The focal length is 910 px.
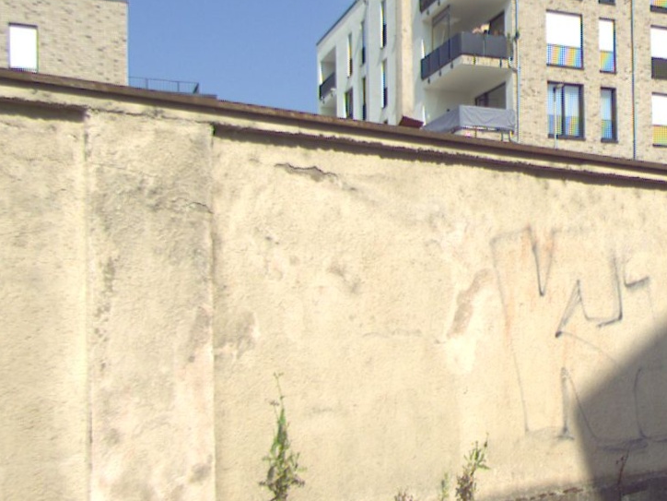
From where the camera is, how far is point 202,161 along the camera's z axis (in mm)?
4416

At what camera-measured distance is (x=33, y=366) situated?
4085mm

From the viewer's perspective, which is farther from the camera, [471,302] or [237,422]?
[471,302]

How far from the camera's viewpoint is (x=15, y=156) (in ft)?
13.4

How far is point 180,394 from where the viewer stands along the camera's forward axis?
4270 mm

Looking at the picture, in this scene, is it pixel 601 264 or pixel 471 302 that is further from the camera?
pixel 601 264

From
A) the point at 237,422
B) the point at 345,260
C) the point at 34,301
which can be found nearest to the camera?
the point at 34,301

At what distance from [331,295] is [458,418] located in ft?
3.41

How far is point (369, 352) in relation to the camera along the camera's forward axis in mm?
4880

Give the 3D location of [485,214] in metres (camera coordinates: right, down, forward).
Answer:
(0.90, -0.20, 5.31)

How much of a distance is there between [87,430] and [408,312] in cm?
174

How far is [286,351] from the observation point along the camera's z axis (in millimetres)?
4657

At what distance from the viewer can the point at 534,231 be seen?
5.51m

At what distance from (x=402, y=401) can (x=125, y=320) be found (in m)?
1.56

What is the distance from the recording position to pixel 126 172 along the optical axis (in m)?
4.25

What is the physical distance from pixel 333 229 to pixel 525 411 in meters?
1.66

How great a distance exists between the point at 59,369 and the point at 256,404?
2.98ft

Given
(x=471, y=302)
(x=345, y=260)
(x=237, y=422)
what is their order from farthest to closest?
(x=471, y=302) → (x=345, y=260) → (x=237, y=422)

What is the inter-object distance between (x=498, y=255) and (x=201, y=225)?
185cm

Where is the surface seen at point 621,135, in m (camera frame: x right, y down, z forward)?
(13.14, -5.12, 40.59)

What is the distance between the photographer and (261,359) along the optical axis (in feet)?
15.0

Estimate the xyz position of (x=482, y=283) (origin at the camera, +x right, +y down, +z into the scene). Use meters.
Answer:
(0.87, 0.18, 5.25)

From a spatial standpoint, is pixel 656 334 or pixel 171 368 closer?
pixel 171 368
